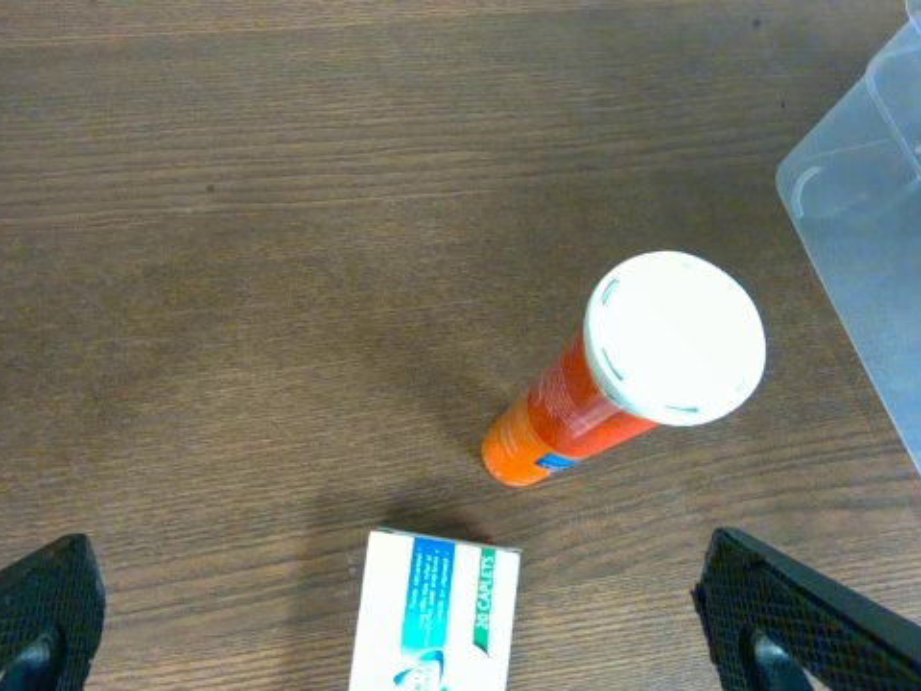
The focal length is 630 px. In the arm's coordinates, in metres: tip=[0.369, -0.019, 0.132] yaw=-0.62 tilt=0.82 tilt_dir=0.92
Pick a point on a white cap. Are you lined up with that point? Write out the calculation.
White cap: pixel (676, 344)
Where the gripper would land, going straight down: (391, 575)
Gap right in the image ≈ 0.052 m
Gap up in the image ≈ 0.039 m
Image right, in the arm's axes = (cos(yaw), sin(yaw)) = (cos(-0.62), sin(-0.62)) = (0.814, -0.581)
Image up, in the arm's axes = (-sin(yaw), cos(yaw)) = (0.581, 0.814)
Move = gap right × image right + gap up × image up = 0.052 × (0.814, -0.581) + 0.039 × (0.581, 0.814) = (0.065, 0.002) m
Goal = tip + move = (0.369, -0.019) + (0.065, 0.002) = (0.434, -0.017) m
Distance to move = √(0.065² + 0.002²) = 0.065 m
Lined up (within 0.02 m)? 0.065 ≥ 0.02, so no
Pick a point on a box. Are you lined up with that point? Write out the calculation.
Box: pixel (436, 613)
Where the gripper would land, going straight down: (391, 575)
Gap right in the image ≈ 0.015 m
Gap up in the image ≈ -0.012 m
Image right, in the arm's axes = (cos(yaw), sin(yaw)) = (cos(-0.62), sin(-0.62)) = (0.814, -0.581)
Image up, in the arm's axes = (-sin(yaw), cos(yaw)) = (0.581, 0.814)
Move = gap right × image right + gap up × image up = 0.015 × (0.814, -0.581) + (-0.012) × (0.581, 0.814) = (0.005, -0.018) m
Goal = tip + move = (0.369, -0.019) + (0.005, -0.018) = (0.374, -0.037) m
Distance to move = √(0.005² + (-0.018)²) = 0.019 m
Lined up (within 0.02 m)? 0.019 < 0.02, so yes
